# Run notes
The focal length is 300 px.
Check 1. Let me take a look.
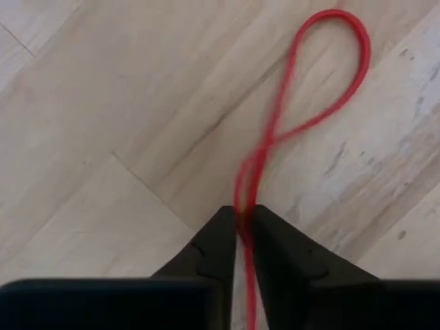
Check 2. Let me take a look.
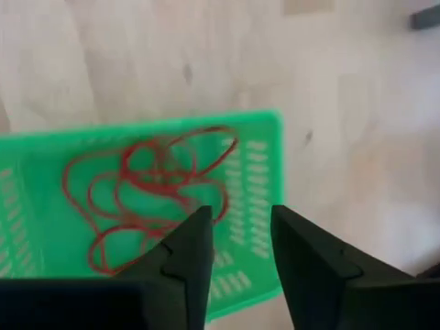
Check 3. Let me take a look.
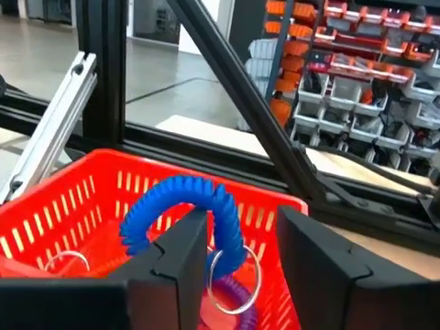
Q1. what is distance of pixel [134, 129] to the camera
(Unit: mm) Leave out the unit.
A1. 355

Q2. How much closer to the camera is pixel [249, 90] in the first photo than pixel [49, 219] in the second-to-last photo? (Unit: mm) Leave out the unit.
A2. 73

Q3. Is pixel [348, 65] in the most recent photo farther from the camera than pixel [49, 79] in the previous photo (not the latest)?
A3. yes

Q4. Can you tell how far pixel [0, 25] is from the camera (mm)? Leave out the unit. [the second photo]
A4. 149

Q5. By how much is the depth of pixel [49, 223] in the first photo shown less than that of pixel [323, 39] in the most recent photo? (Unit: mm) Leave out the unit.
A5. 1646

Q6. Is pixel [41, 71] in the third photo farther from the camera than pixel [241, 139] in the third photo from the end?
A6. yes

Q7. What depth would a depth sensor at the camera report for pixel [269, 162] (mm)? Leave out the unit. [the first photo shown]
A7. 103

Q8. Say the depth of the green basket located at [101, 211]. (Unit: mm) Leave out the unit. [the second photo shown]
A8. 187

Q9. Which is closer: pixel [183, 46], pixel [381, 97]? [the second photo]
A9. pixel [183, 46]

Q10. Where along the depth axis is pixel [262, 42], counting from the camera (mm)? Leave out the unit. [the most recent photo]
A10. 2194

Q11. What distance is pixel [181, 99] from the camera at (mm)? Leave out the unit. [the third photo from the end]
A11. 103

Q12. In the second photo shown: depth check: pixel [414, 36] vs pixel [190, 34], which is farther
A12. pixel [414, 36]

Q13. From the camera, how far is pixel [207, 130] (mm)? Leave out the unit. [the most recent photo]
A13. 431

